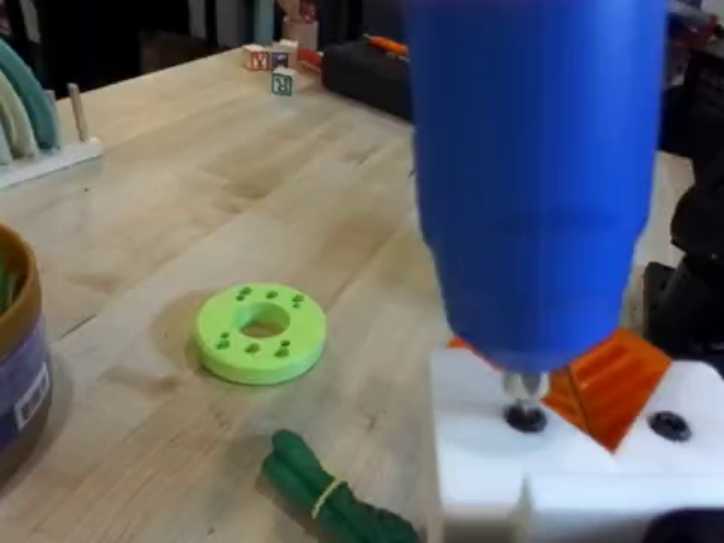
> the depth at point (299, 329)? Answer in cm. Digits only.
38.9
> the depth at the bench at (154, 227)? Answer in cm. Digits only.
50.8
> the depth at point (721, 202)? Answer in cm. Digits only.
37.8
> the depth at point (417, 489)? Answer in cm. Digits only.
31.8
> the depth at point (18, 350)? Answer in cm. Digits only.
26.9
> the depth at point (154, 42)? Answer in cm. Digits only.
275.9
